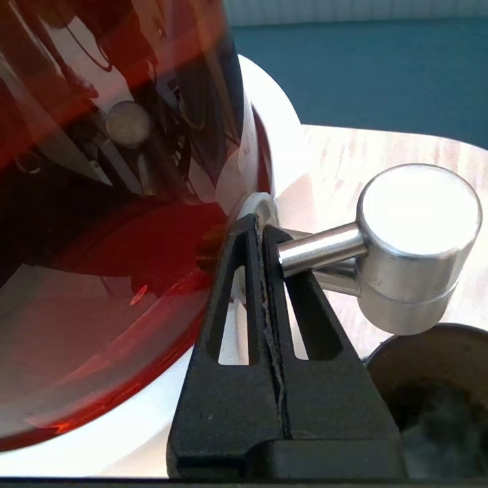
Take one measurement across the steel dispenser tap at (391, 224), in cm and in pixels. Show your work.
Real span ≈ 3.7 cm
Edge pixels: (353, 294), (424, 164)
Apparent span = √((424 − 353)² + (294 − 164)²) = 148 px
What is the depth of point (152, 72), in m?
0.090
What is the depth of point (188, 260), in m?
0.117
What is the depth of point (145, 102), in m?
0.091
